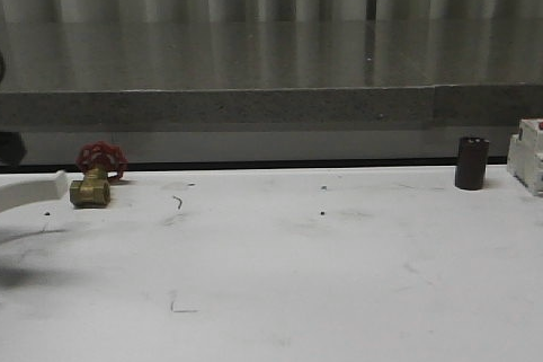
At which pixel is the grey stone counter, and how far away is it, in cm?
(296, 90), 62.3 cm
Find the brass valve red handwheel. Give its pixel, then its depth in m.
(101, 162), 0.599 m
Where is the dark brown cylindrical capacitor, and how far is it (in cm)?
(471, 153), 57.3 cm
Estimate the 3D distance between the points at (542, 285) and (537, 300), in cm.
2.4
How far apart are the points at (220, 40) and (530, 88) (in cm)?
77.3
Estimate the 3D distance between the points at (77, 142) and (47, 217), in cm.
13.2
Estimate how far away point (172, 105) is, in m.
0.619
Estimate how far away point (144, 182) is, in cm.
62.9
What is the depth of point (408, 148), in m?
0.659
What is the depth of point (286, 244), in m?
0.498
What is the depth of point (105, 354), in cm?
36.3
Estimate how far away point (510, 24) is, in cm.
128.6
